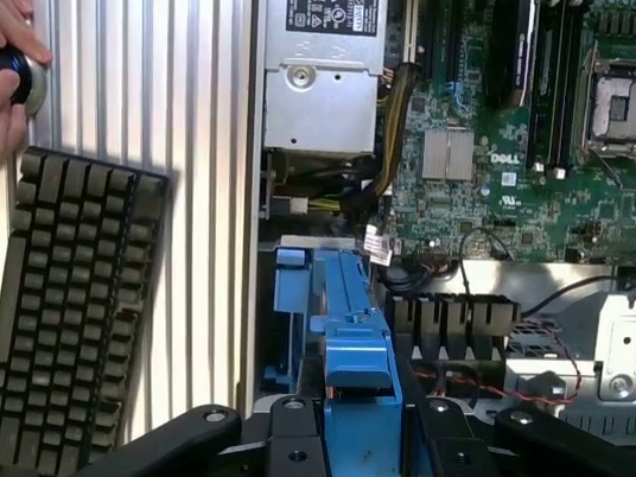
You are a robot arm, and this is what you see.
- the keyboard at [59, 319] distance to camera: 16.2 in.
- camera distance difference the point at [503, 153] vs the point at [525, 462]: 12.7 in.
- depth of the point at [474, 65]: 16.0 in.
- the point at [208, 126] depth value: 16.8 in.
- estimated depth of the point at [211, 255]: 17.4 in.
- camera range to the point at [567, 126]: 16.2 in.
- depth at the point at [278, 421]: 3.9 in.
